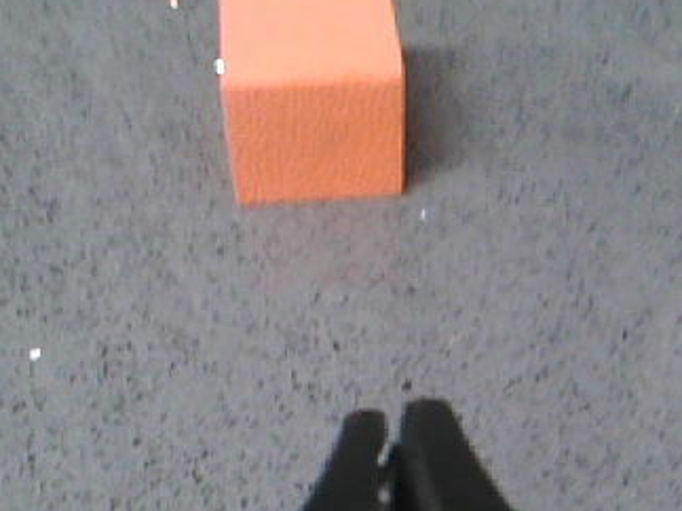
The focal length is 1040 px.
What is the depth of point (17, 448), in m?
0.31
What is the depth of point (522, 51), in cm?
43.0
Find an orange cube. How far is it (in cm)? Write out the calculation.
Location: (313, 72)
Edge pixels: (220, 86), (401, 75)
Size in the image = √((401 − 220)² + (86 − 75)²) = 181 px
Physical size ≈ 5.8 cm
Distance from the camera = focal length × physical size ÷ size in the image = 1040 × 5.8 ÷ 181 = 33.3 cm
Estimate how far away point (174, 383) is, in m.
0.33
